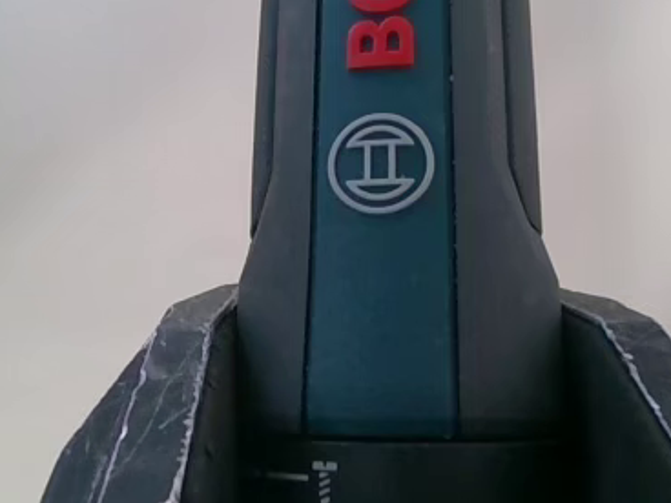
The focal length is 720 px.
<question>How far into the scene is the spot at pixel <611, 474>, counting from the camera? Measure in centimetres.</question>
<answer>7.0 cm.</answer>
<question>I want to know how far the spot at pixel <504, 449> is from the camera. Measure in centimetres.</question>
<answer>7.4 cm.</answer>
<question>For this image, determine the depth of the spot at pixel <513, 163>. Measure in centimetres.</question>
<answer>8.0 cm.</answer>
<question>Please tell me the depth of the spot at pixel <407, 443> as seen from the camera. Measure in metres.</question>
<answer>0.072 m.</answer>
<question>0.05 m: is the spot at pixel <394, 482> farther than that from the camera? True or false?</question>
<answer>True.</answer>
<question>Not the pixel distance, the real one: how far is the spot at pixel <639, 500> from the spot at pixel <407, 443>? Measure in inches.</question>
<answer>0.9 in.</answer>
